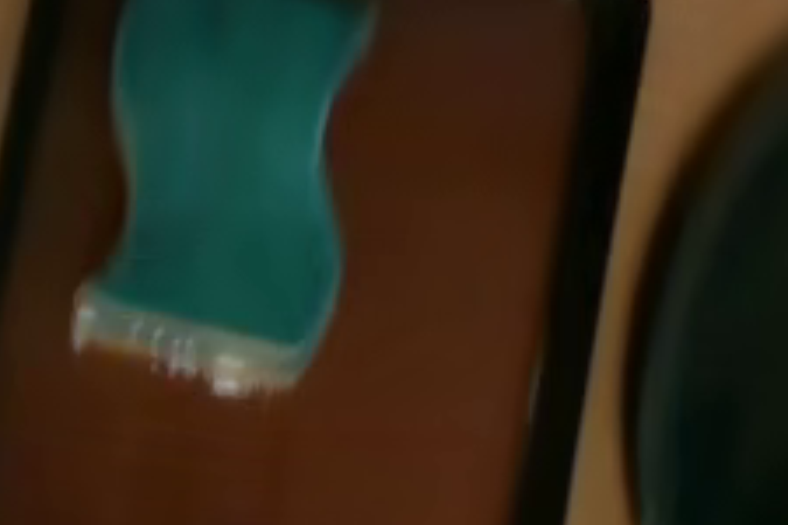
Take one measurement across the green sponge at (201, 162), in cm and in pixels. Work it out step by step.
Real size ≈ 6.1 cm
Endpoints: (121, 150), (325, 181)
Size in pixels = √((325 - 121)² + (181 - 150)²) = 206 px
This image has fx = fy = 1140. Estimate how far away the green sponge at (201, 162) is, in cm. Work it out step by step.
Distance = focal length × real size / size in pixels = 1140 × 6.1 / 206 = 33.8 cm
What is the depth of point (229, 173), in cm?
33.9
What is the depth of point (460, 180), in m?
0.393
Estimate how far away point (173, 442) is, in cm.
35.8
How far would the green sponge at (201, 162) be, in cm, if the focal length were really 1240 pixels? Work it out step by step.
Distance = focal length × real size / size in pixels = 1240 × 6.1 / 206 = 36.7 cm
